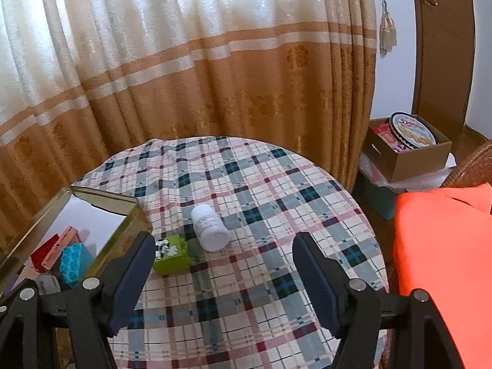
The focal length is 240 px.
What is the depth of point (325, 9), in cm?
52.2
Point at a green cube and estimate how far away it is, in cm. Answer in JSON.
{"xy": [171, 265], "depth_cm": 24.7}
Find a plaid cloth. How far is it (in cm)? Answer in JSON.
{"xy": [230, 333], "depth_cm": 18.9}
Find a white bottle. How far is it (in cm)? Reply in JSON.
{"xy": [212, 235], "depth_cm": 25.7}
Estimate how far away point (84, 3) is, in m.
0.43
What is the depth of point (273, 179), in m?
0.35
